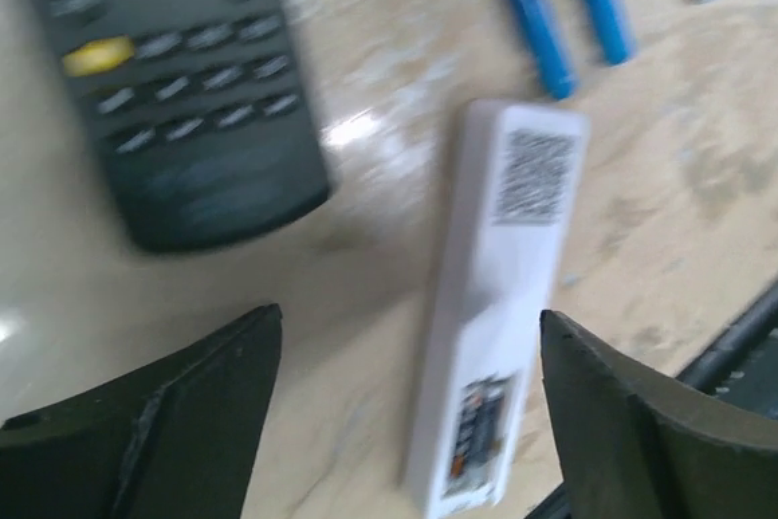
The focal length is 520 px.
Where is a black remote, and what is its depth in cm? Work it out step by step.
Location: (156, 2)
Opposite edges: (67, 87), (285, 25)
Apparent size = sqrt((285 - 67)**2 + (87 - 25)**2) = 227 px
Actual size ~ 4.1 cm
Distance = focal length * actual size / apparent size = 520 * 4.1 / 227 = 9.4 cm
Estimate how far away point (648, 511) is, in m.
0.074
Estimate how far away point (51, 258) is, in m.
0.119
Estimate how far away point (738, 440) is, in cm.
6.1
